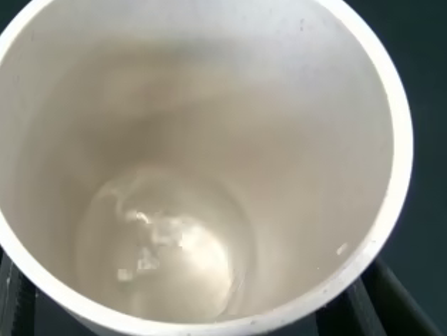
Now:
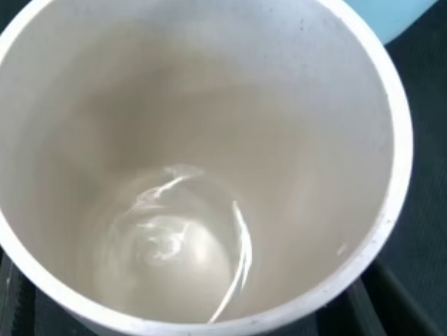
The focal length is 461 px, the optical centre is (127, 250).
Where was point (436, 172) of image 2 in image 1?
hidden
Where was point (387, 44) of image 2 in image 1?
hidden
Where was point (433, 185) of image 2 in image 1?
hidden
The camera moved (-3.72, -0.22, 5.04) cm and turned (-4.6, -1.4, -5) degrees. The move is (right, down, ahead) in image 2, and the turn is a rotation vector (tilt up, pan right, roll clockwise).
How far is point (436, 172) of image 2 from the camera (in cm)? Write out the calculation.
In image 1: hidden, so can't triangulate
Depth by eye ≈ 18.9 cm
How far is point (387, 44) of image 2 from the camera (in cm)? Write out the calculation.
In image 1: hidden, so can't triangulate
Depth by eye ≈ 19.6 cm
